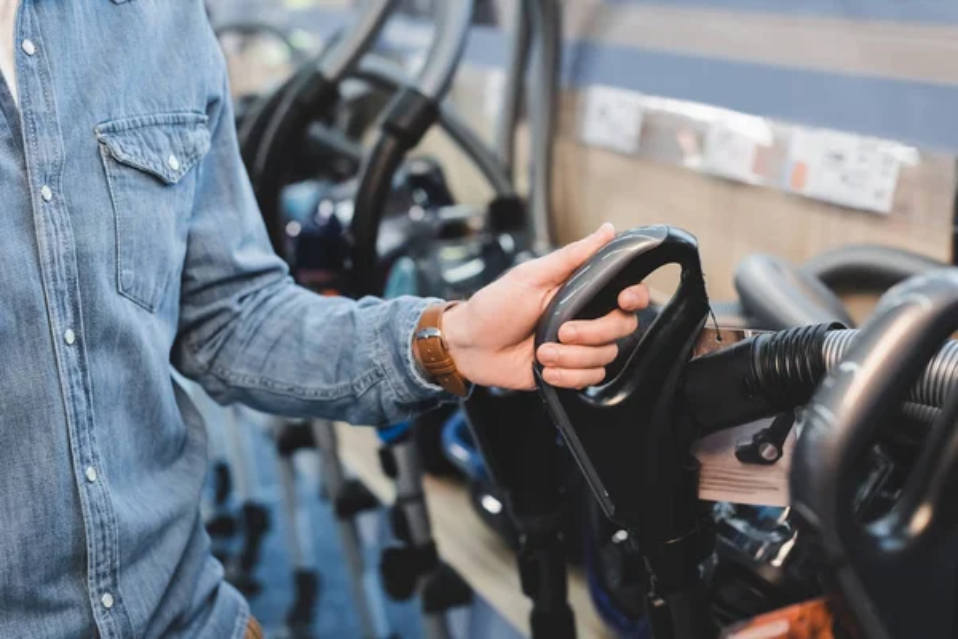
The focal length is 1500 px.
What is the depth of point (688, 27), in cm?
168.6
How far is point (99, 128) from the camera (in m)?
1.119
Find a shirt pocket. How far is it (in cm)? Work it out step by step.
Pixel: (152, 197)
Endpoints: (144, 307), (158, 114)
Apparent size = √((158 − 144)² + (307 − 114)²) = 194 px
Real size ≈ 14.8 cm
Depth = focal length × real size ÷ apparent size = 1500 × 14.8 ÷ 194 = 114.4 cm
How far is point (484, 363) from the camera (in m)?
1.125
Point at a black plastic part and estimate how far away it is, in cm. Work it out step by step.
Pixel: (641, 392)
Endpoints: (631, 529), (637, 229)
Apparent size = √((637 − 631)² + (529 − 229)²) = 300 px
Real size ≈ 20.6 cm
Depth = focal length × real size ÷ apparent size = 1500 × 20.6 ÷ 300 = 103.0 cm
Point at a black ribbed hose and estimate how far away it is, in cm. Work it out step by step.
Pixel: (794, 376)
Endpoints: (685, 382), (957, 369)
Apparent size = √((957 − 685)² + (382 − 369)²) = 272 px
Real size ≈ 17.7 cm
Depth = focal length × real size ÷ apparent size = 1500 × 17.7 ÷ 272 = 97.6 cm
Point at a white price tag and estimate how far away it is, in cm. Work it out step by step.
Pixel: (843, 170)
Endpoints: (789, 154), (896, 184)
Apparent size = √((896 − 789)² + (184 − 154)²) = 111 px
Real size ≈ 10.9 cm
Depth = focal length × real size ÷ apparent size = 1500 × 10.9 ÷ 111 = 147.3 cm
